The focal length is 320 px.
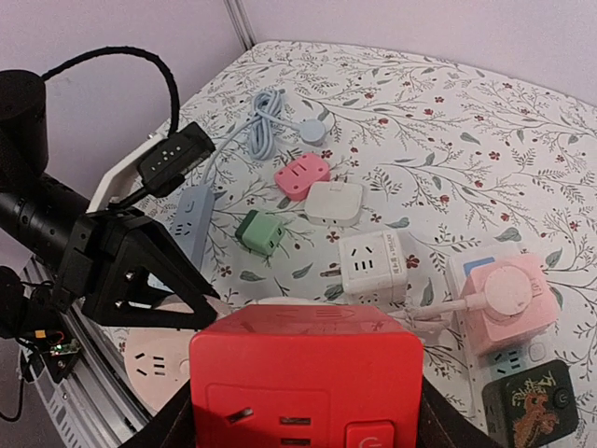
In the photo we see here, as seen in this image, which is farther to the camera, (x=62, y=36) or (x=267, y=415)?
(x=62, y=36)

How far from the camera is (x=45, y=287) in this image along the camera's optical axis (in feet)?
1.393

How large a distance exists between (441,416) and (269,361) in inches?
1.77

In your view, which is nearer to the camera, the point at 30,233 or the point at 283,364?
the point at 283,364

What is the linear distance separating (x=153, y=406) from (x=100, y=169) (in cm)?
55.1

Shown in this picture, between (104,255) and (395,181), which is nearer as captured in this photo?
(104,255)

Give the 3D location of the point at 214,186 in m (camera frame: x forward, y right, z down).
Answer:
(0.461, -0.127, -0.054)

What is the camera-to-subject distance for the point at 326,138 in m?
0.459

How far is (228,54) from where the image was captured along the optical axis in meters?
0.743

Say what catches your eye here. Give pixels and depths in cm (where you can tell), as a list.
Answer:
- pink cube [484, 329]
- black cube [526, 405]
- grey-blue strip [191, 225]: 38.8 cm
- green cube [260, 232]: 35.8 cm
- socket [154, 368]: 19.6 cm
- white cube [369, 264]: 27.0 cm

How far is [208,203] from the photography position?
41.8 centimetres

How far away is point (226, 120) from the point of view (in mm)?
553

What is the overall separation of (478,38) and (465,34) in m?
0.025

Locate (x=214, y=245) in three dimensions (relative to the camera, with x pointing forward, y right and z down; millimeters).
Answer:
(397, -110, 29)

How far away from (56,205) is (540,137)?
56.6 cm

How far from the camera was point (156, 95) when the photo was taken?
24.64 inches

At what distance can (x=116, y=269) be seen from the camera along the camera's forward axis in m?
0.170

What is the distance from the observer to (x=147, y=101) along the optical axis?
61.3 centimetres
